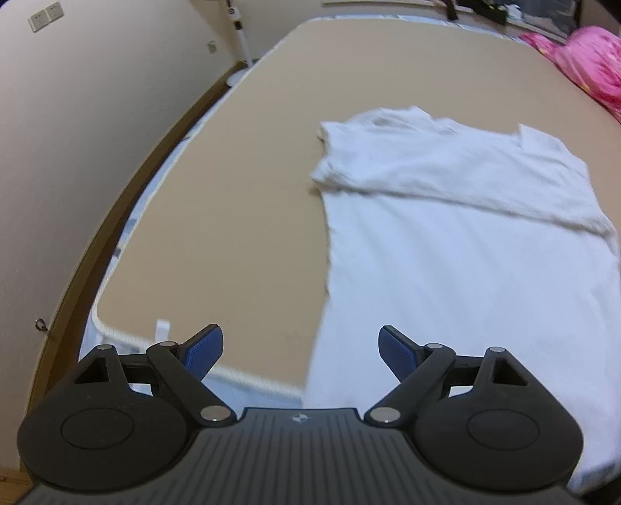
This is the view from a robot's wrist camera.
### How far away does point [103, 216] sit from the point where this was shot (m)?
1.178 meters, roughly.

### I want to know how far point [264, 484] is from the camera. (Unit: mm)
I'd say 41 millimeters.

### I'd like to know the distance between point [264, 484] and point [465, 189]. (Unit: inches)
approx 16.0 inches

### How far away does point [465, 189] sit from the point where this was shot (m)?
Somewhere near 0.344 meters.

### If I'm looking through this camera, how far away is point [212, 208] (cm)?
Looks like 44.2 centimeters.

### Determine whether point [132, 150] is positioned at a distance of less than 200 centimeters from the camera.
Yes.

